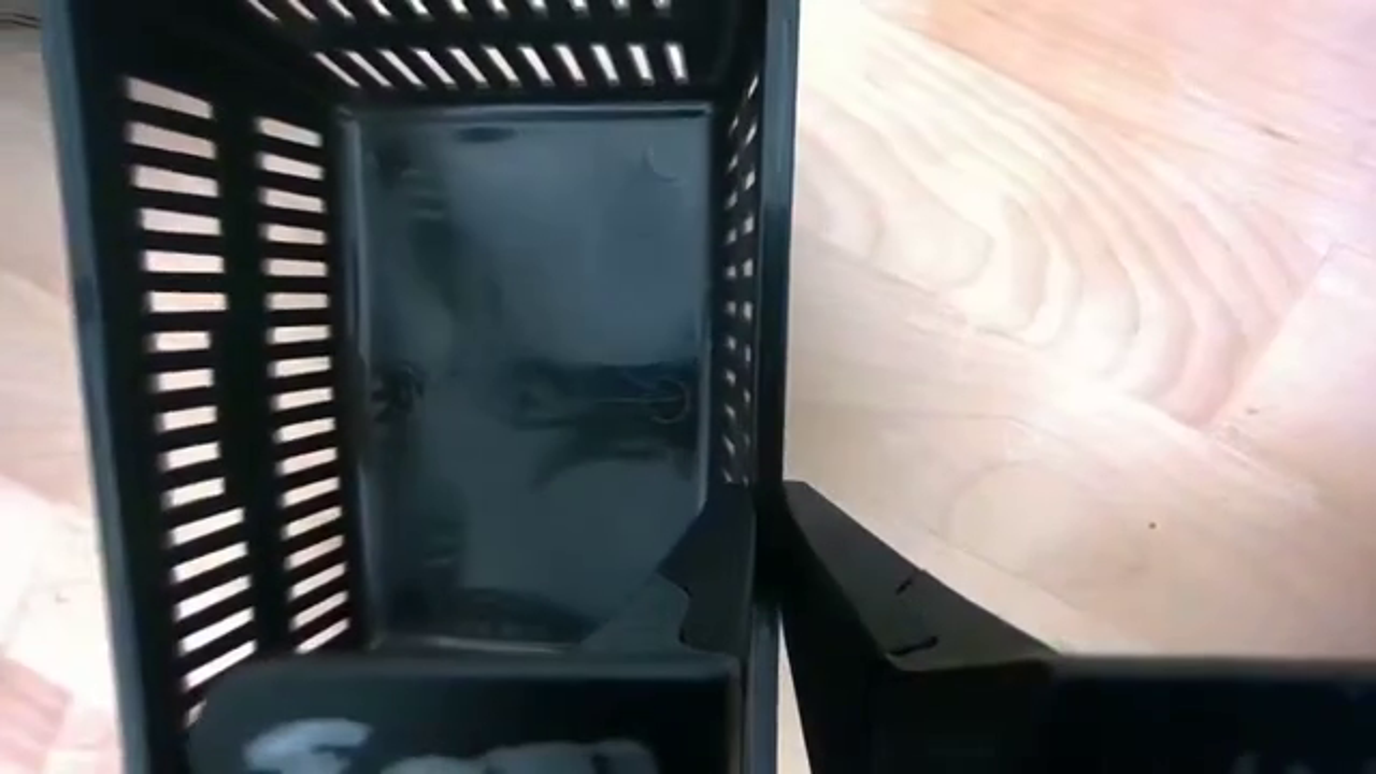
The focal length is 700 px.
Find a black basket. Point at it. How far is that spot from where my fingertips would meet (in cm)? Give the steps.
Where the fingertips would meet: pixel (758, 509), depth ≈ 10.9 cm
Black basket: pixel (426, 203), depth ≈ 15.5 cm
Ahead = object depth - fingertip depth = 15.5 - 10.9 = 4.6 cm
Right of the fingertips ≈ -6.9 cm
Down from the fingertips ≈ -6.0 cm
Straight-line distance = sqrt(ahead^2 + right^2 + down^2) = sqrt(4.6^2 + (-6.9)^2 + (-6.0)^2) = 10.2 cm
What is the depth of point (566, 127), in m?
0.15
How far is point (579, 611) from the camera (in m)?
0.17
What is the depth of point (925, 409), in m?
0.15
